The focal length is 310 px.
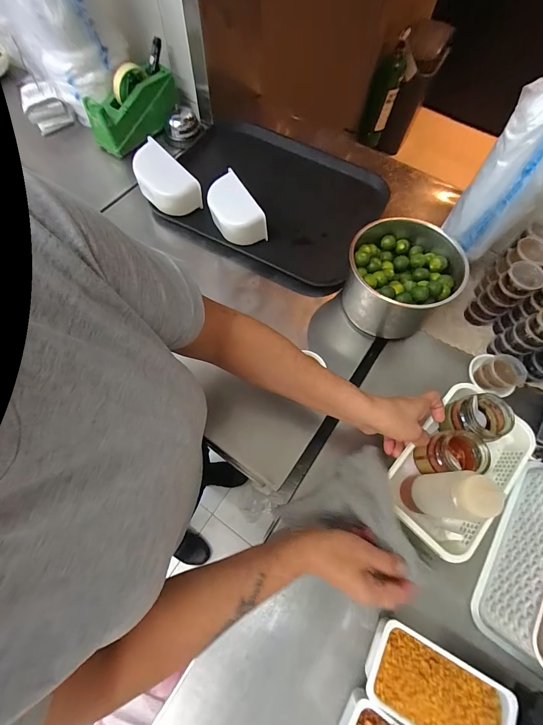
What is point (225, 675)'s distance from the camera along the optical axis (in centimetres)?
36.7

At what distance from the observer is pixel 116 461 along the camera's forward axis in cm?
21.7

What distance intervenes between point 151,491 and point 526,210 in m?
0.594

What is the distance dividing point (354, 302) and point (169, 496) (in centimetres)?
40.3

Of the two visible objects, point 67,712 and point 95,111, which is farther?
point 95,111

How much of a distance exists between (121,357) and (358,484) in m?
0.340

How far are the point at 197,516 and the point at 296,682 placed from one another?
936mm

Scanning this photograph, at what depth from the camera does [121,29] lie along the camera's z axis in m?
0.666

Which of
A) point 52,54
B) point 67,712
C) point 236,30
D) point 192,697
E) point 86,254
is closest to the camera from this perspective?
point 86,254

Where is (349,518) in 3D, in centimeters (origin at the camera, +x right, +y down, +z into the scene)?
(10.0, 19.9, 39.1)

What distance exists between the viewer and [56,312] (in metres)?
0.187

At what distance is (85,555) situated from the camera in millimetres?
199

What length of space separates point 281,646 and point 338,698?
0.083m

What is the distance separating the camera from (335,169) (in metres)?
0.732

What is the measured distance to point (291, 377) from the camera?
1.254 feet

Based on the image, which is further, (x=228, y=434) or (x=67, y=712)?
(x=228, y=434)

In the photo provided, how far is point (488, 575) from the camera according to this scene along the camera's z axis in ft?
1.333

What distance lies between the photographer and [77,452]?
19.7 centimetres

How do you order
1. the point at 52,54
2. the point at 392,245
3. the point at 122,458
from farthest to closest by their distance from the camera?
the point at 52,54 → the point at 392,245 → the point at 122,458

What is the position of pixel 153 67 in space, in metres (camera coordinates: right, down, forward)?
(-0.265, -0.666, 0.690)

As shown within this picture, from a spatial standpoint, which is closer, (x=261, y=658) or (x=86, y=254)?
(x=86, y=254)

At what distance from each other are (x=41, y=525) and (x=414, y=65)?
2.656 meters

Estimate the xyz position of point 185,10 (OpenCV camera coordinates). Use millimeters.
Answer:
(-168, -686, 596)
